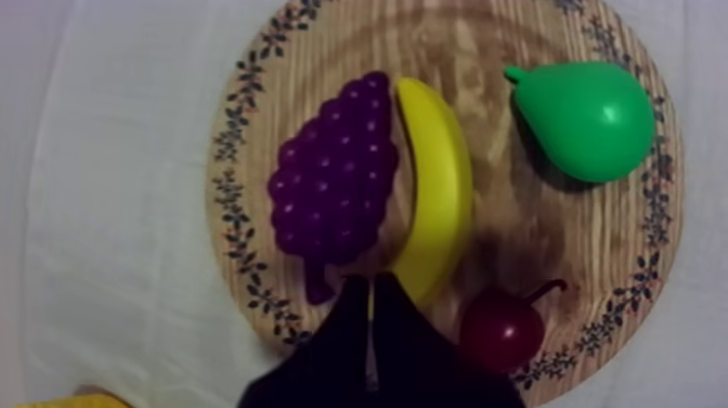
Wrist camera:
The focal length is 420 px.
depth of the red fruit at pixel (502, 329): 21.5 centimeters.
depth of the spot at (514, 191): 25.4 centimeters.
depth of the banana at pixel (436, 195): 23.2 centimeters.
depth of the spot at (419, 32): 26.4 centimeters.
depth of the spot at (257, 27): 29.6 centimeters.
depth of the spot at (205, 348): 30.6 centimeters.
